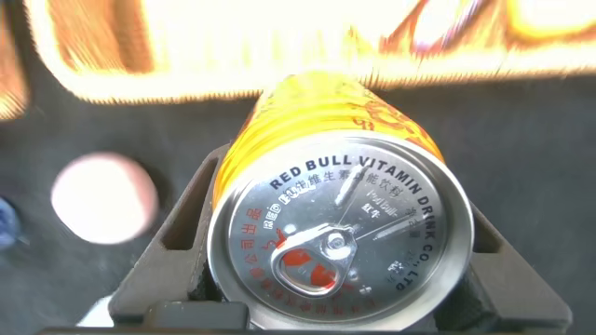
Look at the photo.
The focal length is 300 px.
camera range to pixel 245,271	79 mm
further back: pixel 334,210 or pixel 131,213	pixel 131,213
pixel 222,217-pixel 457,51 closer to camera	pixel 222,217
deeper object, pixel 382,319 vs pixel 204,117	pixel 204,117
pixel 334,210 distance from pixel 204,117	200 mm
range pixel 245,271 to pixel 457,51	223 mm
